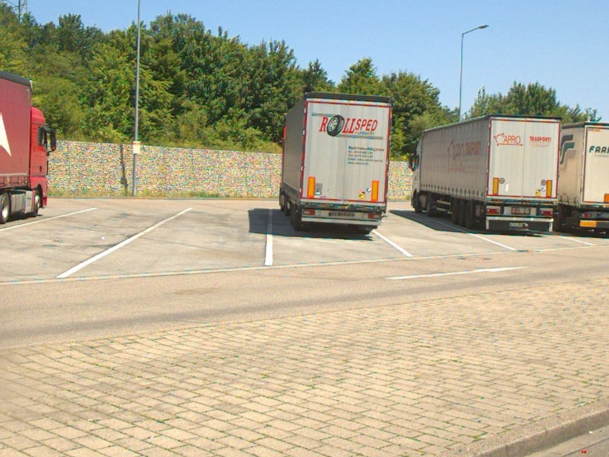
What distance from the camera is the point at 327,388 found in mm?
6629

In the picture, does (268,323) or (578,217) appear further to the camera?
(578,217)

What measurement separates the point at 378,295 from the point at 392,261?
295 inches

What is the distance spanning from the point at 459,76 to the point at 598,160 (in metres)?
36.7

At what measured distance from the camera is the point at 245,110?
195 feet

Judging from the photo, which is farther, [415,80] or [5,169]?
[415,80]

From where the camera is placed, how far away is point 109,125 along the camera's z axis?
50050 mm

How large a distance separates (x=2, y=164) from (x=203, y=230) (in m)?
6.01

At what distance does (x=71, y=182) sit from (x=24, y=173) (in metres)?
18.7

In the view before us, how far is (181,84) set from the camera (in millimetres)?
55116

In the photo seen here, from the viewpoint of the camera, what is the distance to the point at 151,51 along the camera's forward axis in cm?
5543

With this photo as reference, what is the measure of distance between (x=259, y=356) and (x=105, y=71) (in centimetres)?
4664

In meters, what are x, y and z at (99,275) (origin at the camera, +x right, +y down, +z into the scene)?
(-3.56, 0.78, 15.94)

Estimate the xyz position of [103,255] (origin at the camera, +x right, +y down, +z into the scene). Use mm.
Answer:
(-4201, 529, 19200)

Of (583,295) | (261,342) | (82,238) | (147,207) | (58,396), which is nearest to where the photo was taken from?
(58,396)

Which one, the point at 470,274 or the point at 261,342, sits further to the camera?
the point at 470,274

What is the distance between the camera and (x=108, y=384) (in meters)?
6.50

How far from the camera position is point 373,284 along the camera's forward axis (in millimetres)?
15005

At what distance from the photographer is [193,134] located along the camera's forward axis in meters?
54.3

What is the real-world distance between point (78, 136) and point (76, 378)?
1692 inches

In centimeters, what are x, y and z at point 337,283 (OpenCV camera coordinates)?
(53, 86, 1501)

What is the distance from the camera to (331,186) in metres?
26.9

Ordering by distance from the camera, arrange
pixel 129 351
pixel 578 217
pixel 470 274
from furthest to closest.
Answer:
pixel 578 217
pixel 470 274
pixel 129 351
